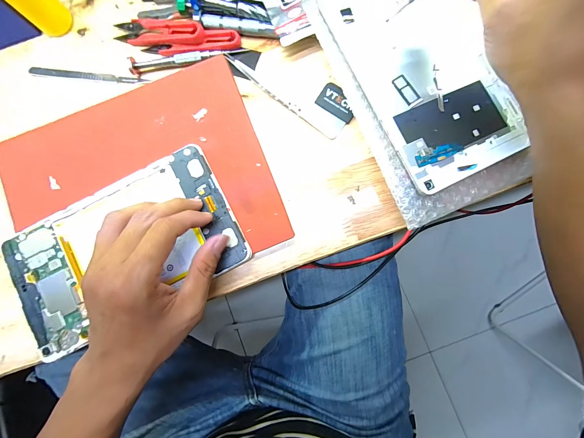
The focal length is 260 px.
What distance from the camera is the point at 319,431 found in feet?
1.05

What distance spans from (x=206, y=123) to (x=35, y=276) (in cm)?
21.1

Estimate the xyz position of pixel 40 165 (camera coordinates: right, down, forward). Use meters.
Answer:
(-0.240, -0.051, 0.250)

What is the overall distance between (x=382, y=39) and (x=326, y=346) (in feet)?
1.06

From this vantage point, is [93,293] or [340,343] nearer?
[93,293]

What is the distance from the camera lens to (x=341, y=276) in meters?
0.28

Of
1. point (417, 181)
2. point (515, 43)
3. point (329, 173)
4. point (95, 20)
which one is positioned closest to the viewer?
point (515, 43)

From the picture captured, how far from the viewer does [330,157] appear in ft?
0.83

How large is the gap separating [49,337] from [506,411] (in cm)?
123.4

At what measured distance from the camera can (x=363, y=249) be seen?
0.28m

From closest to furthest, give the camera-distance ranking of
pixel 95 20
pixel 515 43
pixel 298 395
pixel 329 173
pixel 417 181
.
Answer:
pixel 515 43
pixel 417 181
pixel 329 173
pixel 95 20
pixel 298 395

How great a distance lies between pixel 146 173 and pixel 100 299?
12.1 cm

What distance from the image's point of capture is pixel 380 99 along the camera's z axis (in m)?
0.23

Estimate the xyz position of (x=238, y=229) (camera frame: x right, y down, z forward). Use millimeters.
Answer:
(-48, 9, 237)

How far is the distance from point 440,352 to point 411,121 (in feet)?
3.18

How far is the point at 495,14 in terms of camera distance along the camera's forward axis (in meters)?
0.16

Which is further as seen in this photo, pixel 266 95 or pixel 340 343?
pixel 340 343

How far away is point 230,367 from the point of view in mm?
414

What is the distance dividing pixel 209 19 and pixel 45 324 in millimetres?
322

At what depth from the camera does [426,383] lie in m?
0.94

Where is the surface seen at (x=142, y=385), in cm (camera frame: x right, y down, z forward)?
(-11.0, 12.2, 19.3)

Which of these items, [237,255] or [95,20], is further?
[95,20]

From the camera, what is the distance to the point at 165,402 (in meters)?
0.39
